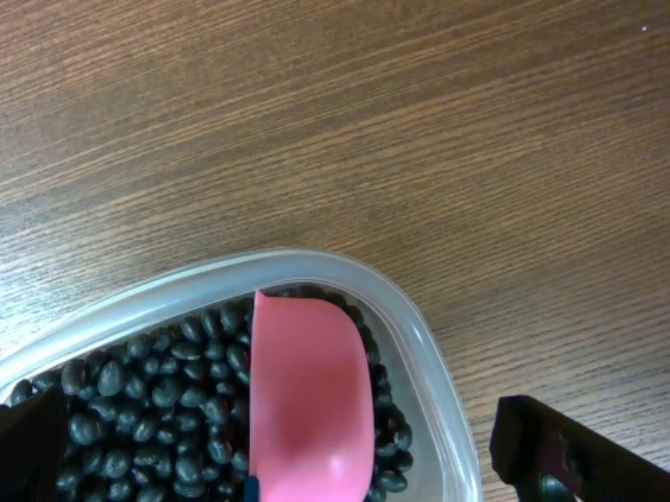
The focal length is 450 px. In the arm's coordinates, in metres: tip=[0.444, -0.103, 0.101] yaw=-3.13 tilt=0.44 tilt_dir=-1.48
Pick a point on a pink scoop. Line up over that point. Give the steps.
Pink scoop: pixel (311, 445)
Where the gripper would land: (292, 371)
Offset right in the picture: about 0.006 m
Offset up in the picture: about -0.020 m
Picture right, in the arm's axes = (cos(yaw), sin(yaw)) = (cos(-3.13), sin(-3.13)) = (-1.000, -0.012)
Picture up, in the arm's axes = (-sin(yaw), cos(yaw)) = (0.012, -1.000)
Move = offset right * picture right + offset up * picture up = 0.006 * (-1.000, -0.012) + (-0.020) * (0.012, -1.000) = (-0.006, 0.020) m
New position = tip + move = (0.444, -0.103) + (-0.006, 0.020) = (0.438, -0.083) m
Length of the move = sqrt((-0.006)^2 + 0.020^2) = 0.021 m
Lined up before moving (within 0.02 m)? 0.021 >= 0.02, so no
